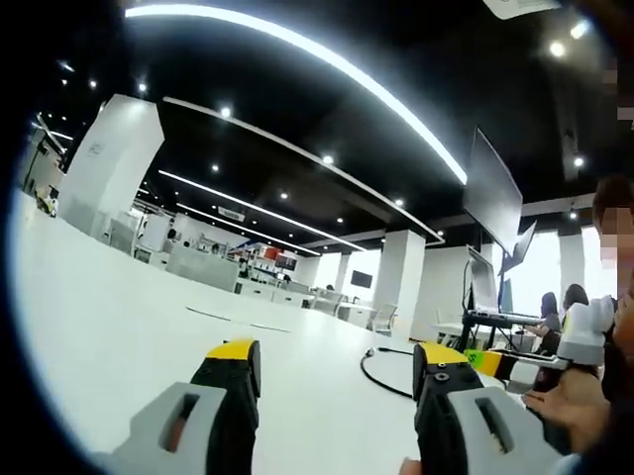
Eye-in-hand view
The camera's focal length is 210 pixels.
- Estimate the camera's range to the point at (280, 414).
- approx. 0.16 m
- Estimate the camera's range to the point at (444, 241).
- approx. 4.79 m
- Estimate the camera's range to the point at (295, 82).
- approx. 1.94 m
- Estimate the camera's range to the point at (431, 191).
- approx. 3.44 m
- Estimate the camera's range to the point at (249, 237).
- approx. 5.84 m
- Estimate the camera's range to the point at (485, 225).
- approx. 0.64 m
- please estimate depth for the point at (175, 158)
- approx. 3.69 m
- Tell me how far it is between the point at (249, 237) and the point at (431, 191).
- approx. 4.98 m
